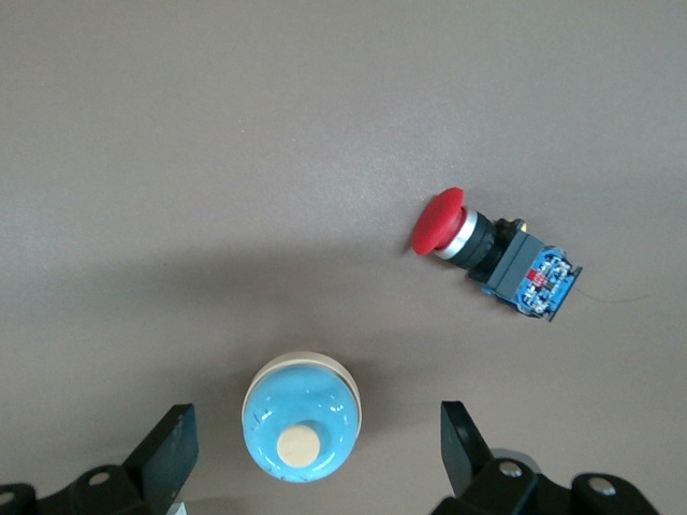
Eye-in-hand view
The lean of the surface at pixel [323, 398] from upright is 50 degrees.
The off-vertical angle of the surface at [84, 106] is 90 degrees.
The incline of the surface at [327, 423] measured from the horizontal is 26 degrees.
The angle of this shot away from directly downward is 5 degrees.
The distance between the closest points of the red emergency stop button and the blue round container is 7.1 cm.
